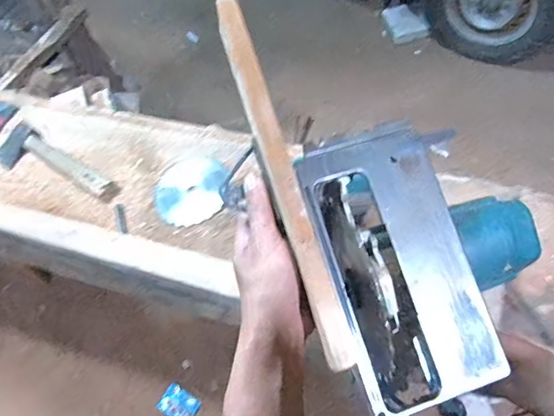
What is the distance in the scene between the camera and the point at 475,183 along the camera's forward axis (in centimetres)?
91.5

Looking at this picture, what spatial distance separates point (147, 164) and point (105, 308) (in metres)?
0.67

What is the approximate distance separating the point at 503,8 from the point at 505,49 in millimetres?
221

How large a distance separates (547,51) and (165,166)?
188.5 centimetres

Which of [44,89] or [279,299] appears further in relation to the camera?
[44,89]

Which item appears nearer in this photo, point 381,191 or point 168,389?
point 381,191

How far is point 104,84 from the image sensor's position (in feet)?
6.07

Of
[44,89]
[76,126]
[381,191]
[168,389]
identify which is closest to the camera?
[381,191]

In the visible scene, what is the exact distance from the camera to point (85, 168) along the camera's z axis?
1059mm

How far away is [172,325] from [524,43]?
193.7 cm

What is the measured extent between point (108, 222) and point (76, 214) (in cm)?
9.2

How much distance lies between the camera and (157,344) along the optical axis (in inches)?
58.27

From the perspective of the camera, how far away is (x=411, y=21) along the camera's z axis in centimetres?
221.3

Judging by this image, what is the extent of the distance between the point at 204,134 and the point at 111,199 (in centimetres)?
26.0

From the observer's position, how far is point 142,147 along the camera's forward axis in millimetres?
1086

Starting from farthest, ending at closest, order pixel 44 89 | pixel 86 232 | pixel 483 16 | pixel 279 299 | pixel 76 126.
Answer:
1. pixel 483 16
2. pixel 44 89
3. pixel 76 126
4. pixel 86 232
5. pixel 279 299

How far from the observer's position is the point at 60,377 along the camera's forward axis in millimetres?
1496

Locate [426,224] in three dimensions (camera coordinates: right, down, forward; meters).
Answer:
(0.136, 0.015, 0.414)

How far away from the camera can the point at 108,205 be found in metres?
1.04

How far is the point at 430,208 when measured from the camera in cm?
41.6

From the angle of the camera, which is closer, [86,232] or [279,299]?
[279,299]

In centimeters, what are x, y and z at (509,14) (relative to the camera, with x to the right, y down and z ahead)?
(101.9, -85.0, 195.4)

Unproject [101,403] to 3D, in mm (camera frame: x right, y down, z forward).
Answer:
(-538, 598, 1462)
